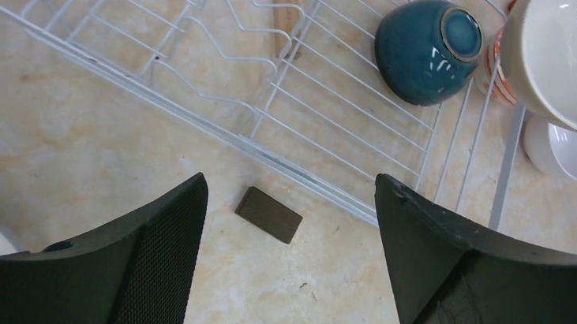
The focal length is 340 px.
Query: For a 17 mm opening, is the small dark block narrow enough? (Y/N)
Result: N
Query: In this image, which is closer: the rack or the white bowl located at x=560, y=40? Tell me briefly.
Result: Looks like the white bowl.
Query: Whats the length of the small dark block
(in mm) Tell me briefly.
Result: About 61 mm, I think.
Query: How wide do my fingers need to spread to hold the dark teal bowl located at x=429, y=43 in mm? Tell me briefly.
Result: roughly 107 mm
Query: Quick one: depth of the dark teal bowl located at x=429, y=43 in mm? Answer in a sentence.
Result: It's about 337 mm away.
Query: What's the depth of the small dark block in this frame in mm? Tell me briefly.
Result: Close to 321 mm.
